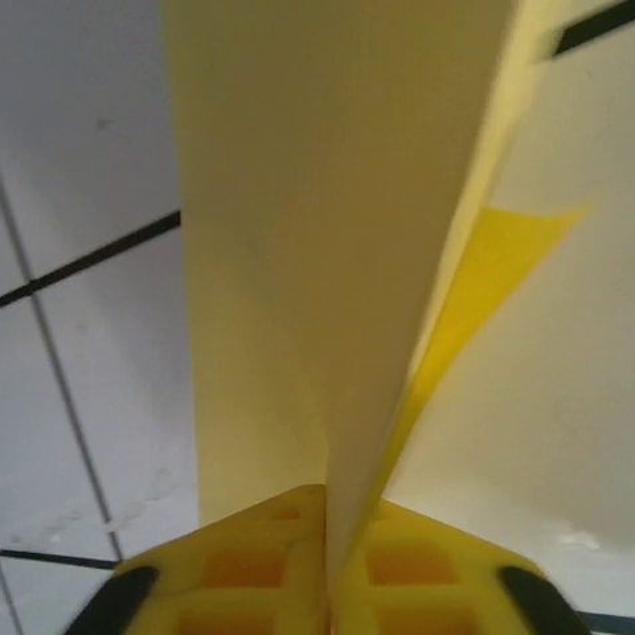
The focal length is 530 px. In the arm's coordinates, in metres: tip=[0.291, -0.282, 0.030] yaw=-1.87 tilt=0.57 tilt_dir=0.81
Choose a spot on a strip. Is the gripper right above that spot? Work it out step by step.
Strip: pixel (573, 32)
Going straight down, the gripper lands at: (377, 456)
Offset right in the picture ≈ 0.032 m
Offset up in the picture ≈ 0.079 m
Picture right, in the arm's axes = (cos(yaw), sin(yaw)) = (cos(-1.87), sin(-1.87)) = (-0.295, -0.956)
Picture up, in the arm's axes = (-sin(yaw), cos(yaw)) = (0.956, -0.295)
Move = offset right * picture right + offset up * picture up = 0.032 * (-0.295, -0.956) + 0.079 * (0.956, -0.295) = (0.066, -0.054) m
New position = tip + move = (0.291, -0.282) + (0.066, -0.054) = (0.357, -0.336) m
Distance to move = sqrt(0.066^2 + (-0.054)^2) = 0.085 m
Lined up (within 0.02 m)? 0.085 >= 0.02, so no
